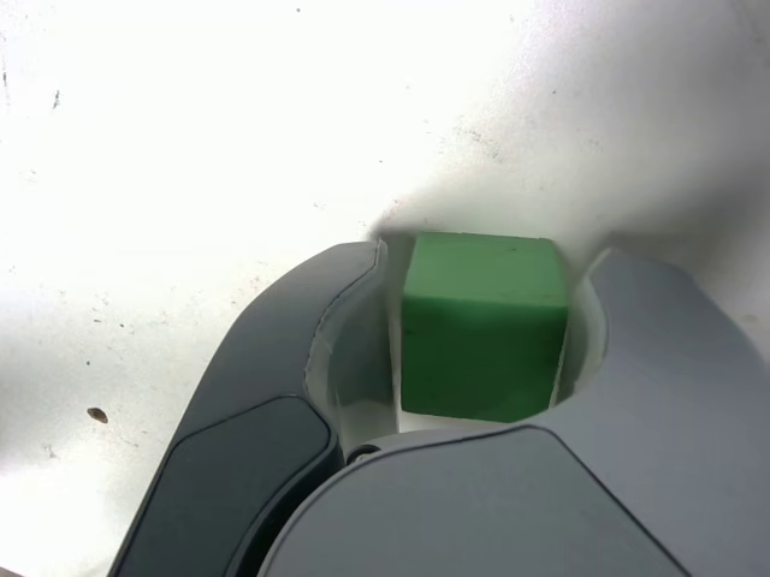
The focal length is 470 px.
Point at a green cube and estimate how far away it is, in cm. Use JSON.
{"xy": [480, 325], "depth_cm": 11.5}
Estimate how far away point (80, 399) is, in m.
0.22
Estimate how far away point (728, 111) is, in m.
0.12
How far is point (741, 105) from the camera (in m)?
0.12
